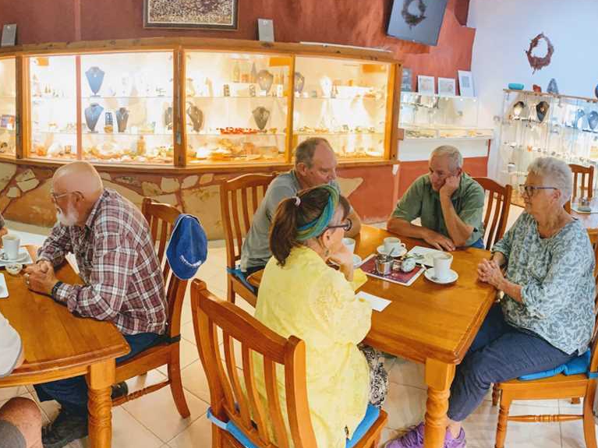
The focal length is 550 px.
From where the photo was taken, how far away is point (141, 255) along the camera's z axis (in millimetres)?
2032

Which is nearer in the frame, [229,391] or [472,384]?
[229,391]

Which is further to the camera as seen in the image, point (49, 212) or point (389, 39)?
point (389, 39)

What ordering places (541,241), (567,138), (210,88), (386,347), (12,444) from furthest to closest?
1. (567,138)
2. (210,88)
3. (541,241)
4. (386,347)
5. (12,444)

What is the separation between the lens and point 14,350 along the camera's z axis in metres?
1.46

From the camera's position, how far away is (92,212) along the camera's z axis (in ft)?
6.61

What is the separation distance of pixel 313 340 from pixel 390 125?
429 centimetres

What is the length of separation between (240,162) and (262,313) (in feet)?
11.6

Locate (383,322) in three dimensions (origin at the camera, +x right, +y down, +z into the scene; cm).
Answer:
(28, 33, 184)

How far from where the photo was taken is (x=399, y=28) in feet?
20.9

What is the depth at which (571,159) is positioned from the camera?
6.29 m

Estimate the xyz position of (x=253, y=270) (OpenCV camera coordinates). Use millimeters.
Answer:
(-230, 234, 2737)

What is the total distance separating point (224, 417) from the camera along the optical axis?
173 centimetres

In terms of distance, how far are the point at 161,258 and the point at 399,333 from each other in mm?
1179

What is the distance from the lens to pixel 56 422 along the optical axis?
7.51 feet

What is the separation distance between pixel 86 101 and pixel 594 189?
5311 mm

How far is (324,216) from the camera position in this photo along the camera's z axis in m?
1.63

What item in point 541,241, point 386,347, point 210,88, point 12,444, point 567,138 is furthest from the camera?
point 567,138

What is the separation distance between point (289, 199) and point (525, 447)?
159cm

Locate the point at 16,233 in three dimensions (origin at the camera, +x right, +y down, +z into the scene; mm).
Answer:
(-2612, 86, 5073)

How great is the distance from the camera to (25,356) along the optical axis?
5.08 feet

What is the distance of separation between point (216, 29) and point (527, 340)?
4280 mm
